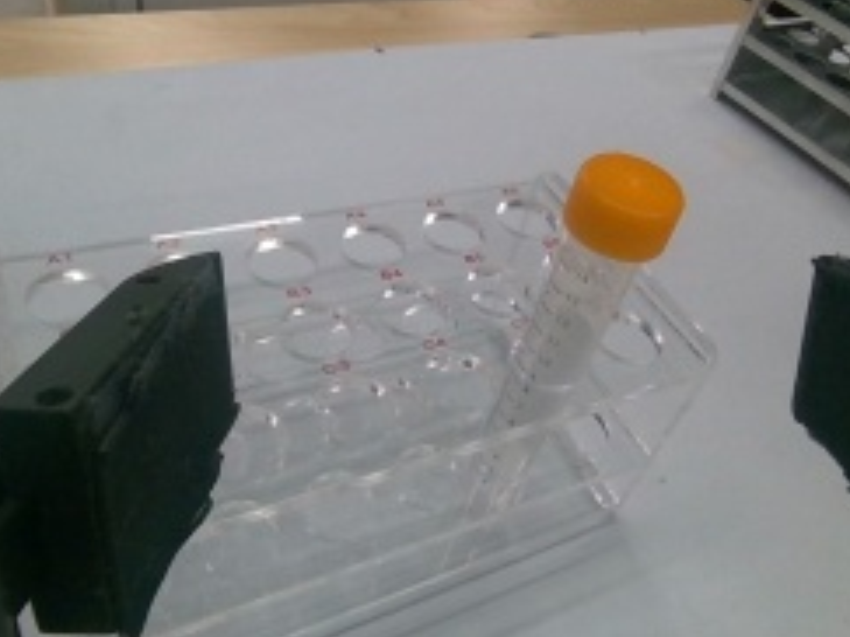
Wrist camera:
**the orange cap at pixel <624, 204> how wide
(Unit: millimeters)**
20 millimeters.

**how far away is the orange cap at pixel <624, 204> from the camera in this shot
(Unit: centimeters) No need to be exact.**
14 centimeters.

